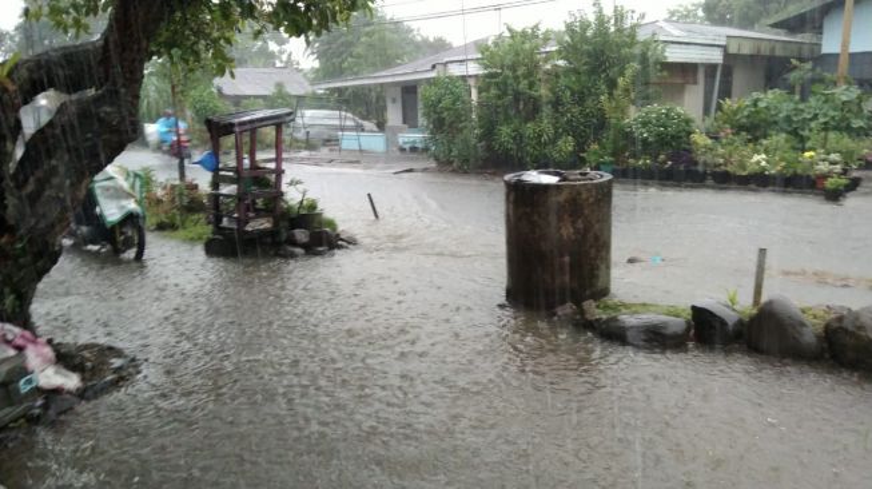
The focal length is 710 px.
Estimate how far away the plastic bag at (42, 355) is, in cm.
491.4
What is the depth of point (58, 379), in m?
4.973
